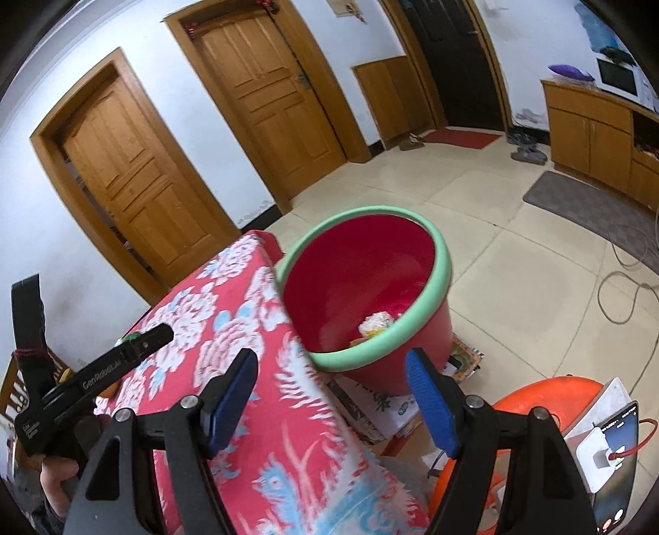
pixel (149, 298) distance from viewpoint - 169 cm.
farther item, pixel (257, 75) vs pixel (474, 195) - Pixel (257, 75).
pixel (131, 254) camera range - 165 cm.
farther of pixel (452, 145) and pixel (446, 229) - Pixel (452, 145).
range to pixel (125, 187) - 143 cm.
